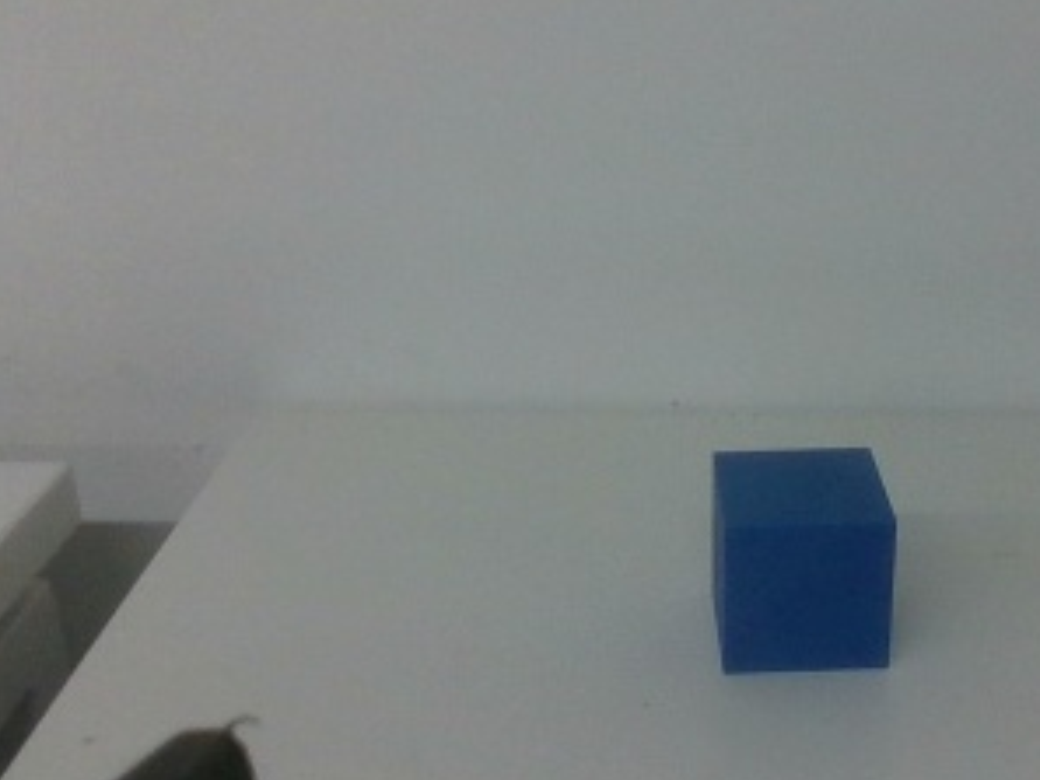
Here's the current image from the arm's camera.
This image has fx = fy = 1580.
Input: Width across the blue cube, please.
Output: The blue cube: about 49 millimetres.
Input: How far off is the blue cube from whoever took this picture?
Output: Close to 447 millimetres.
